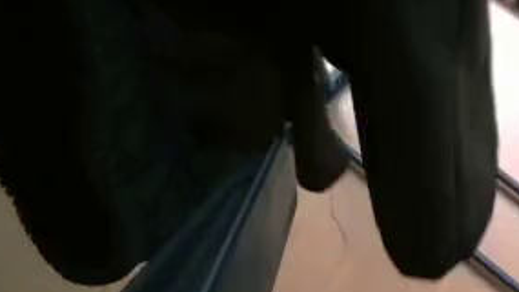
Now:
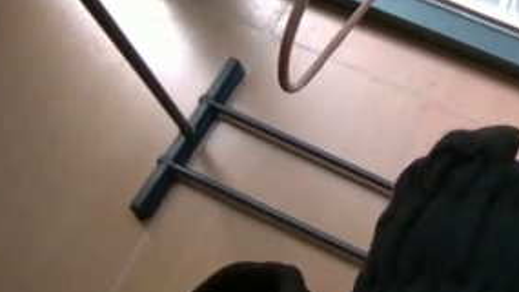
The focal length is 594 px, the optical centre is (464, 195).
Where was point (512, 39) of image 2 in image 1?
out of view
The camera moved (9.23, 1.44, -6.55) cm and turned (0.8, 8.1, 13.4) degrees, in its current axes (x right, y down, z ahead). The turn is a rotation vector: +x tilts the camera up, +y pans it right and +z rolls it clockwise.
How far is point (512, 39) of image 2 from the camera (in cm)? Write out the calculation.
Match in image 1: out of view, so can't triangulate
Depth by eye ≈ 150.9 cm
